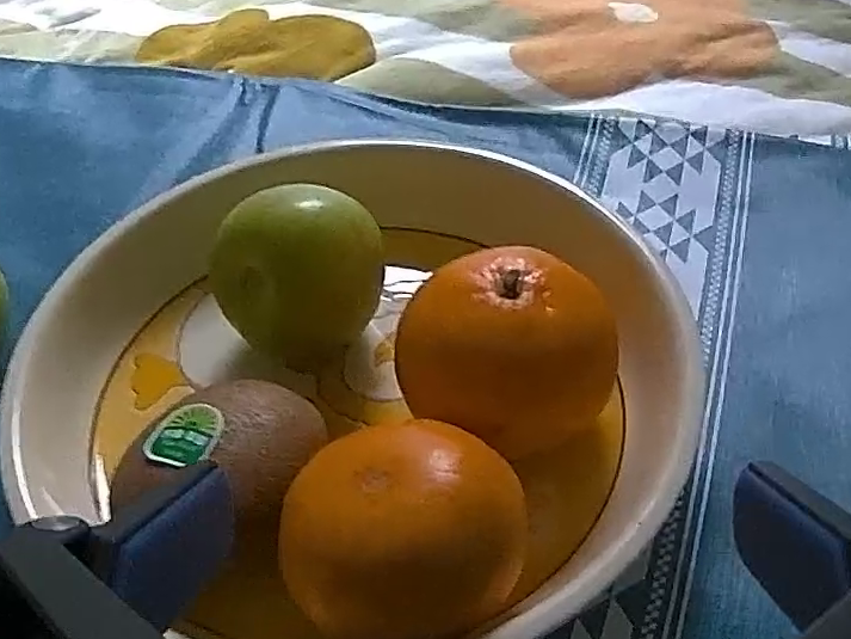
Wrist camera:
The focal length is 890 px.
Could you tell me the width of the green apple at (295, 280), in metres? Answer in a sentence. To grasp the green apple at (295, 280), the gripper must open about 0.052 metres.
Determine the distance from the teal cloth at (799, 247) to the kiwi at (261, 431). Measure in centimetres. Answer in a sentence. The Euclidean distance from the teal cloth at (799, 247) to the kiwi at (261, 431) measures 20.1 centimetres.
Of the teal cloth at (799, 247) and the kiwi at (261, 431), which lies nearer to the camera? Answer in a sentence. The teal cloth at (799, 247) and the kiwi at (261, 431) differ in depth, and the closer of them is the kiwi.
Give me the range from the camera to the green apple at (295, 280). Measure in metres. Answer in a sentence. The distance between the lens and the green apple at (295, 280) is 0.249 metres.
